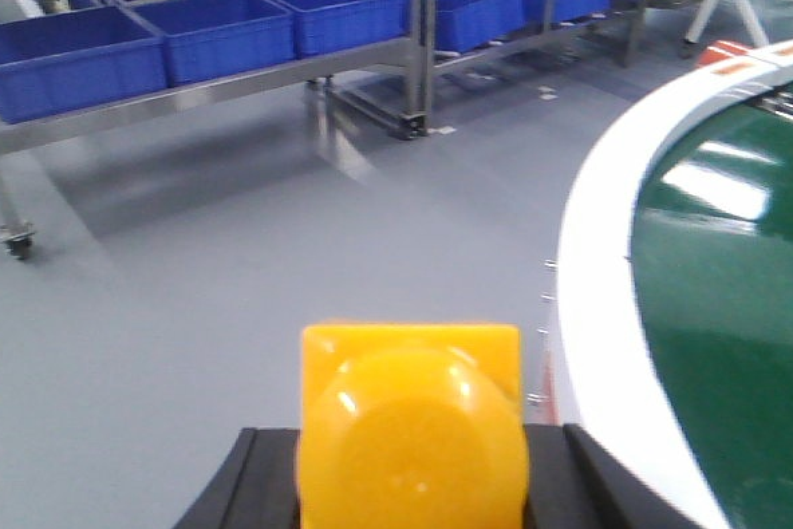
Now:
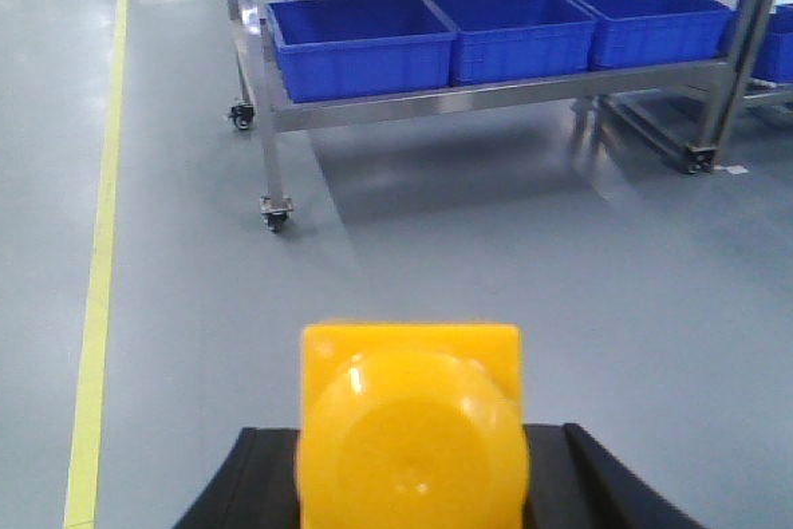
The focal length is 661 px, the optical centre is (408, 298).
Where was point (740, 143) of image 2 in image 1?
[446, 108]
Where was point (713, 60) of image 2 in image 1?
[400, 38]
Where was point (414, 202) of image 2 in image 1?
[165, 206]
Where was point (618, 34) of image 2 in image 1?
[314, 23]
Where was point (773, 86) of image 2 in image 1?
[457, 55]
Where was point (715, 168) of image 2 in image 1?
[429, 131]
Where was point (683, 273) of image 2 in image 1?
[417, 218]
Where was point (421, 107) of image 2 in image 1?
[147, 110]
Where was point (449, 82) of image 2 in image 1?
[167, 84]
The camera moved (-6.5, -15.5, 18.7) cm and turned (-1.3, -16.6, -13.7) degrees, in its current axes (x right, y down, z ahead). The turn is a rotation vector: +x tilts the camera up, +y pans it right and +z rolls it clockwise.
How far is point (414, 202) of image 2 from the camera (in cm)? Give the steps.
Same point in image 1: (165, 206)
Lens distortion: small
Without the rotation = (165, 206) rotated by (1.3, 16.6, 13.7) degrees = (393, 166)
Parallax in y = 166 - 202 = -36 px
Pixels from centre = 166 - 298 = -132 px
Depth = (focal length × move down - pixels from centre × move ahead) / parallax = (661 × (-15.5) - (-132) × 18.7) / (-36) = (-10245.5 - (-2468.4)) / (-36) = -7777.1 / (-36) = 216.0 cm
